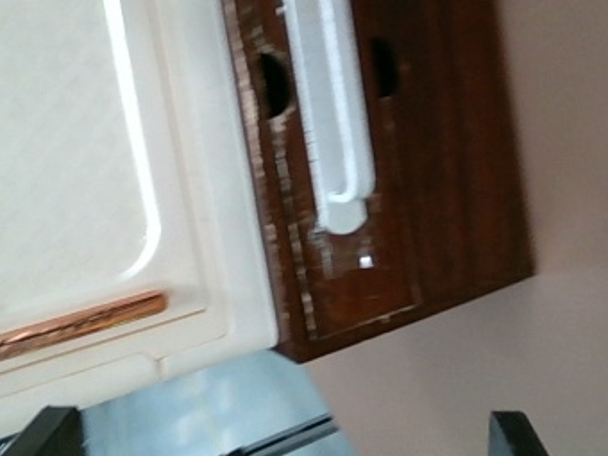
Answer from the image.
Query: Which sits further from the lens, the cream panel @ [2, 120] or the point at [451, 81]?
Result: The point at [451, 81].
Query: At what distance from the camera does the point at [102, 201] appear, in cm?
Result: 39.0 cm.
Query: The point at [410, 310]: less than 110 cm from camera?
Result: Yes.
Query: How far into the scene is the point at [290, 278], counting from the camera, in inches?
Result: 17.0 in.
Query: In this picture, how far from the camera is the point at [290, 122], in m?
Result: 0.419 m.
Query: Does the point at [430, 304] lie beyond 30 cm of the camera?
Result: Yes.
